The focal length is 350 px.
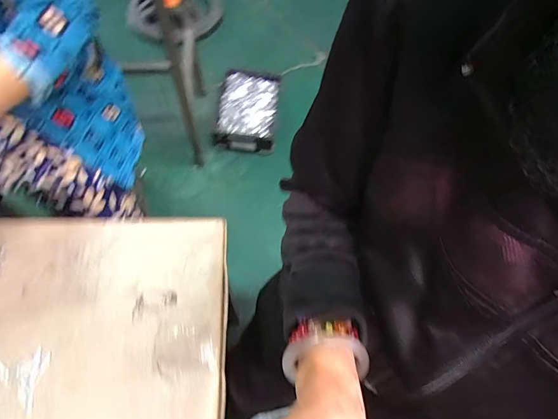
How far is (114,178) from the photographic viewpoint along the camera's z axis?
0.698m

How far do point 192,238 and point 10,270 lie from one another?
0.219 metres

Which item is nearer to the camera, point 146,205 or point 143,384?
point 143,384

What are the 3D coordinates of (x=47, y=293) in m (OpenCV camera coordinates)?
(-0.277, 0.101, 0.423)

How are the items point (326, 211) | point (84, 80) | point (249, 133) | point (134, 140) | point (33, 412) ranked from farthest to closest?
1. point (249, 133)
2. point (134, 140)
3. point (84, 80)
4. point (33, 412)
5. point (326, 211)

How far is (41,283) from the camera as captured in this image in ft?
1.405

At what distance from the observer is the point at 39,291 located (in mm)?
424

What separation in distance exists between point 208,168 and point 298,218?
1.093 meters

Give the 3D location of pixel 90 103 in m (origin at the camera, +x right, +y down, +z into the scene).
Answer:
(-0.320, -0.180, 0.601)

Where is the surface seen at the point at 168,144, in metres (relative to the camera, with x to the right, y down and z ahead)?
(-0.445, -0.259, 1.424)

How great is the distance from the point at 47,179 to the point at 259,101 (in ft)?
3.234

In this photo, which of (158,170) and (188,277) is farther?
(158,170)

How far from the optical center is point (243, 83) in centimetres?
146.5

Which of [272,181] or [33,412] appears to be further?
[272,181]

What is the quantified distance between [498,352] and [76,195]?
667 millimetres

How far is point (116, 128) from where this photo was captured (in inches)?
26.48

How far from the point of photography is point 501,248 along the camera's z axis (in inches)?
7.98

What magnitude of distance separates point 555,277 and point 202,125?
1436mm

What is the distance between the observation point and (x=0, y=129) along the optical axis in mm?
514

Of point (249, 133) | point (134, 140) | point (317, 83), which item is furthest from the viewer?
point (317, 83)

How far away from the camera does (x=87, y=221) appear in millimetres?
465

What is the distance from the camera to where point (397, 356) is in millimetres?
285

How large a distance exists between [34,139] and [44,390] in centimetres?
38.8
